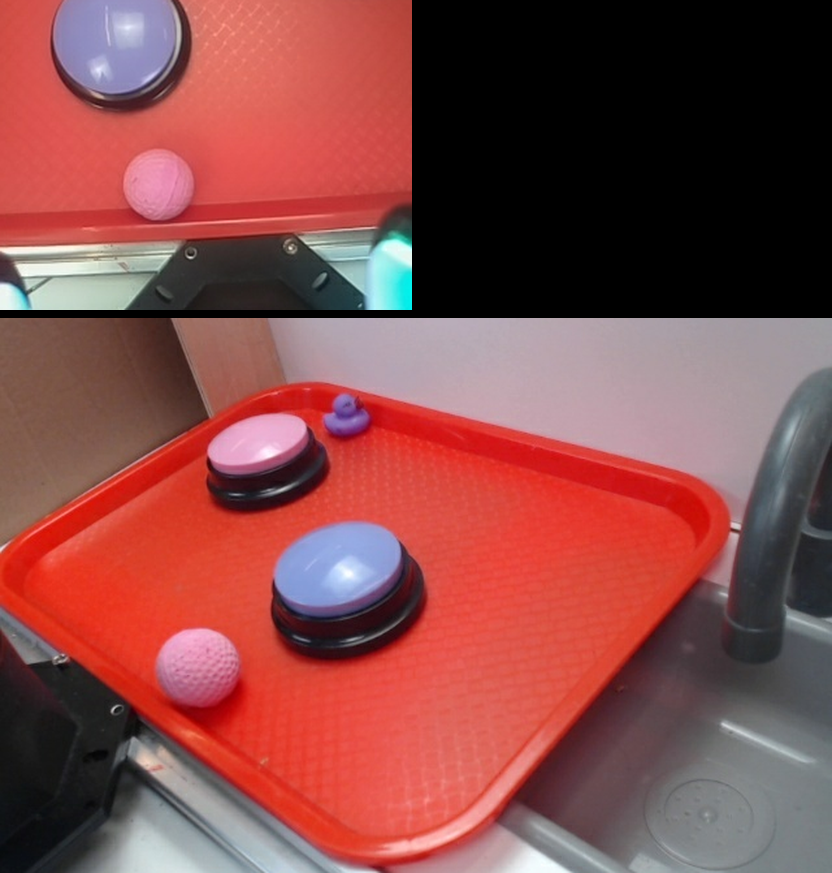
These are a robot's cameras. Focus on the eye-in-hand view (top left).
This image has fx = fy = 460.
estimated depth of the red tray at x=230, y=120:
29.0 centimetres.
the pink ball at x=158, y=184 camera distance:
25.5 centimetres.
camera-to-surface at x=226, y=155 distance:
29.1 centimetres.
the surface at x=216, y=11 range from camera:
28.9 centimetres.
